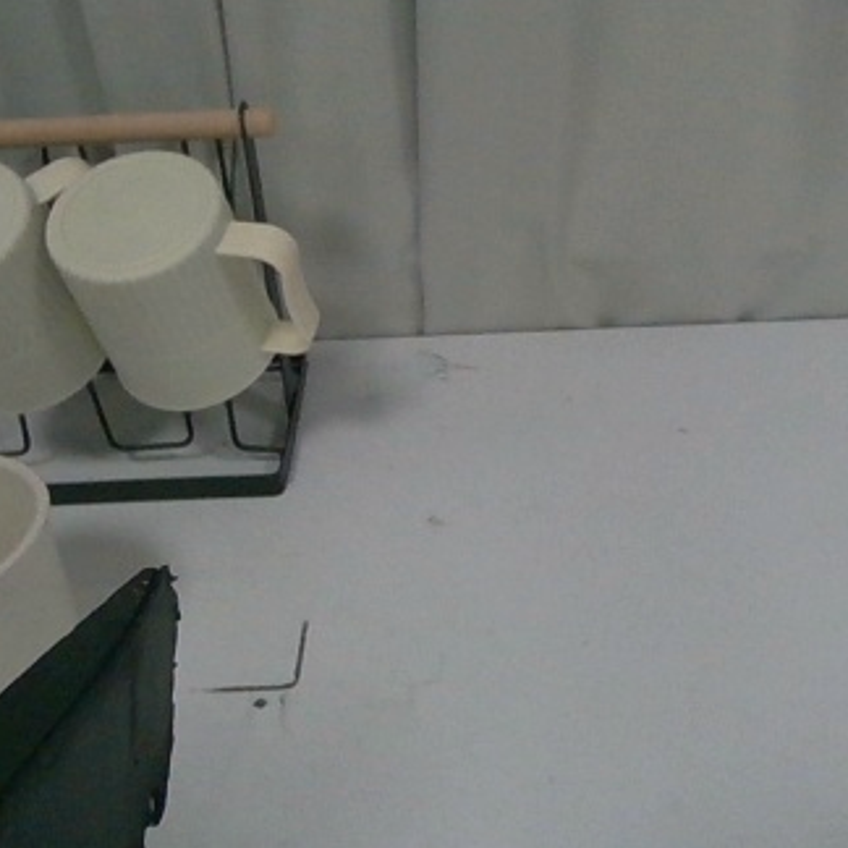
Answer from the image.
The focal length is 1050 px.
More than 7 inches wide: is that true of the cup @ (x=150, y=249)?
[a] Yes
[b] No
[b]
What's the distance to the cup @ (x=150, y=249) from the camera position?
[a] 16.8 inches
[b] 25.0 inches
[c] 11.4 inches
[a]
